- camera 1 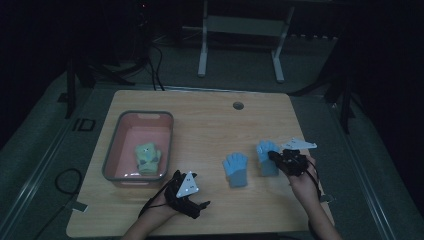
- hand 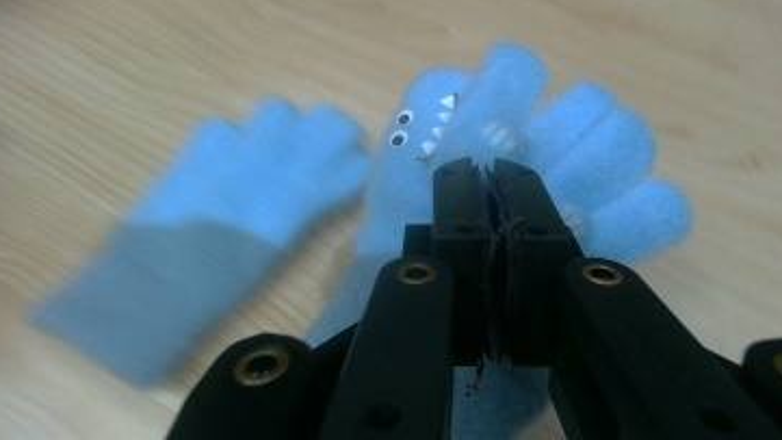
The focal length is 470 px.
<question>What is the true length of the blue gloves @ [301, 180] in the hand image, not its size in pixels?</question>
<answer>128 millimeters.</answer>
